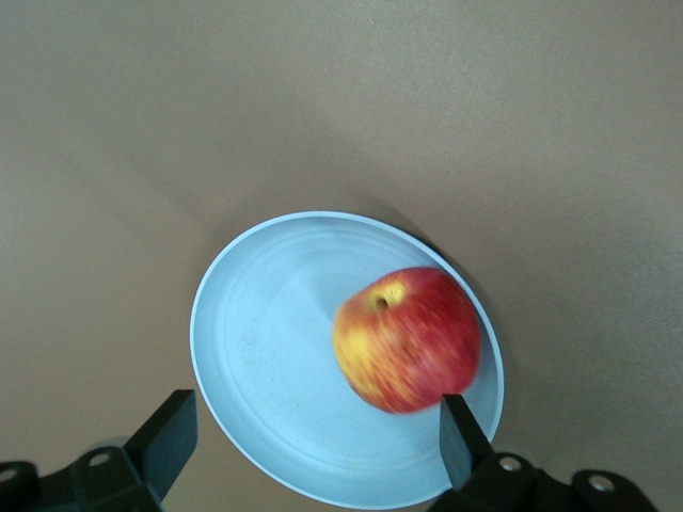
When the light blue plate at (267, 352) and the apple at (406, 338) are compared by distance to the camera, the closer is the apple.
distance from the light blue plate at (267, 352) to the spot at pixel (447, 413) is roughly 173 millimetres
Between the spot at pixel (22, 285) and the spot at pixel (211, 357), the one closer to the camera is the spot at pixel (211, 357).
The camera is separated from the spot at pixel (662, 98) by 190 millimetres.
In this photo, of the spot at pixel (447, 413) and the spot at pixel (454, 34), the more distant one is the spot at pixel (454, 34).
